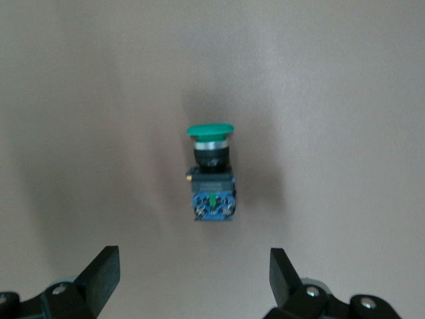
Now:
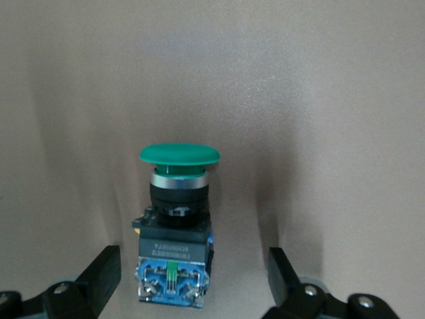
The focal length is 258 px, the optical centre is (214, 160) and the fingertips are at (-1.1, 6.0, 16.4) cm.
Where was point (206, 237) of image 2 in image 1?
[231, 177]
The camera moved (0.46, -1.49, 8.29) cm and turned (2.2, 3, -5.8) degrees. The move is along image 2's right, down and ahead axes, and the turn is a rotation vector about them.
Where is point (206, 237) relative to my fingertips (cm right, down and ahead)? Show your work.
Match in image 1: (231, 177)
Lens distortion: small
Corrected for the turn = (231, 177) rotated by (-2.2, -3, 5.8) degrees = (215, 188)
Parallax in y = 188 - 237 = -49 px
Pixels from centre = 188 - 160 = 28 px
Depth = (focal length · move down - pixels from centre · move ahead) / parallax = (258 · (-1.49) - 28 · 8.29) / (-49) = (-384.42 - 232.12) / (-49) = -616.54 / (-49) = 12.6 cm
Right of the camera = (x - centre x) · depth / focal length = (206 - 214) · 12.6 / 258 = -0.4 cm
Down from the camera = (y - centre y) · depth / focal length = (237 - 160) · 12.6 / 258 = 3.8 cm
Offset = (right, down, depth) - fingertips = (-0.4, 3.8, 12.6) - (-1.1, 6.0, 16.4) = (0.7, -2.2, -3.8) cm
Would the fingertips close on that exact spot? no
